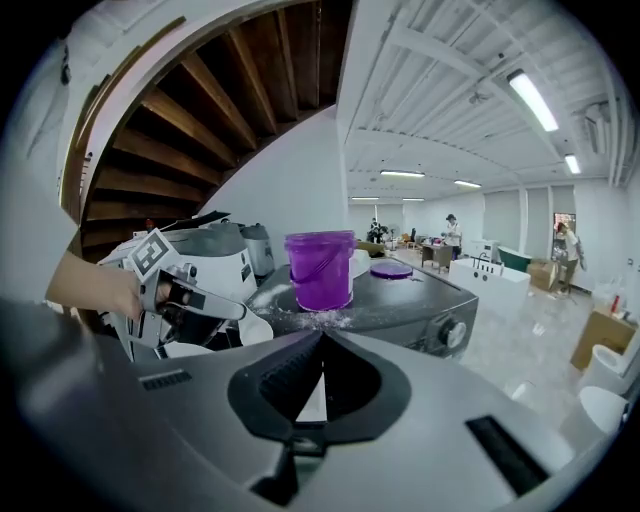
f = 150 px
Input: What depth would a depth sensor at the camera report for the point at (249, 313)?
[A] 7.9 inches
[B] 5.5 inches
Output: [A] 7.9 inches
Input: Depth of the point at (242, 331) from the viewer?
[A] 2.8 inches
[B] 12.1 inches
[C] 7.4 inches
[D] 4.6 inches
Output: [C] 7.4 inches
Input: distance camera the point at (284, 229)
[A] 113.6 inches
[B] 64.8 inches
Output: [B] 64.8 inches
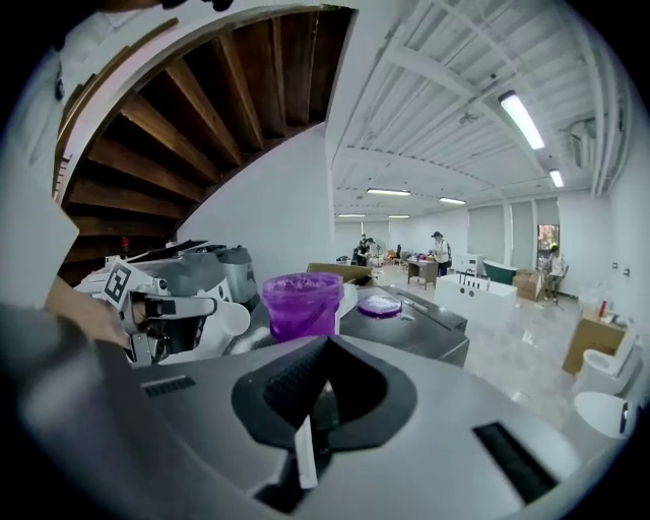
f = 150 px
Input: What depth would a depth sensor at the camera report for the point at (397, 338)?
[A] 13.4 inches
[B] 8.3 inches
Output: [A] 13.4 inches
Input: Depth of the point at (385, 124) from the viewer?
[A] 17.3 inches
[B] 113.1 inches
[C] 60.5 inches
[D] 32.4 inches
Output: [C] 60.5 inches
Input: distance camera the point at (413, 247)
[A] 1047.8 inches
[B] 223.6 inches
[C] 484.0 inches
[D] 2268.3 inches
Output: [B] 223.6 inches
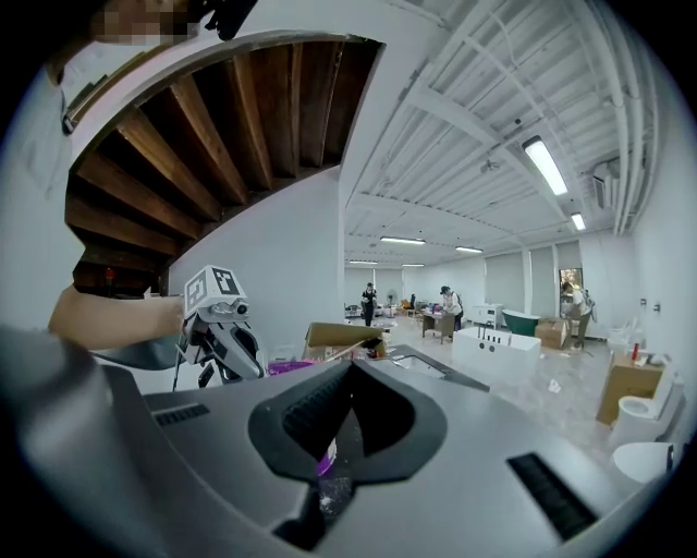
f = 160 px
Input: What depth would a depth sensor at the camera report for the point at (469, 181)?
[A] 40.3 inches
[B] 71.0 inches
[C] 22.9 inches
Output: [B] 71.0 inches
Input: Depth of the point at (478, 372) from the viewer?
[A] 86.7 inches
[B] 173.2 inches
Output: [A] 86.7 inches
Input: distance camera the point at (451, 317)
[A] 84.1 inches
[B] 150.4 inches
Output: [B] 150.4 inches
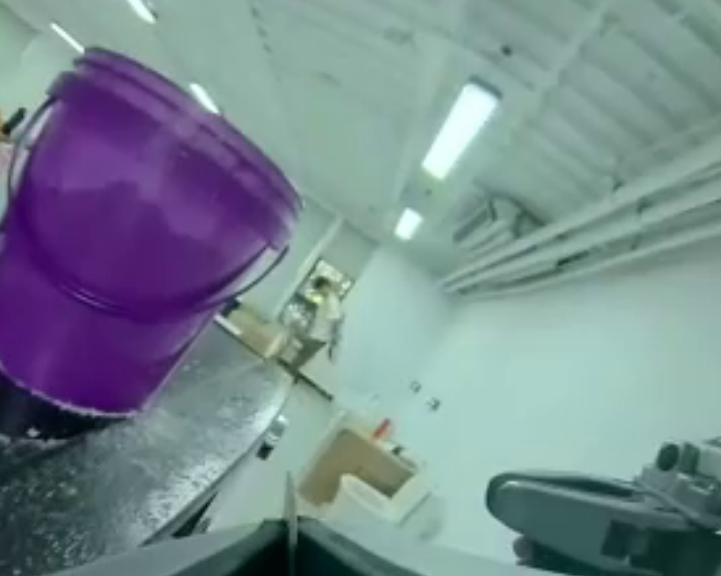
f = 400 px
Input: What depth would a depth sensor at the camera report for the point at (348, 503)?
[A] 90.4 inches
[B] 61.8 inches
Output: [A] 90.4 inches
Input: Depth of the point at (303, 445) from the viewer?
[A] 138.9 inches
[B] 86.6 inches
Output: [A] 138.9 inches
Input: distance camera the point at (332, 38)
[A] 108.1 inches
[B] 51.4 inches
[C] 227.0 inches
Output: [A] 108.1 inches
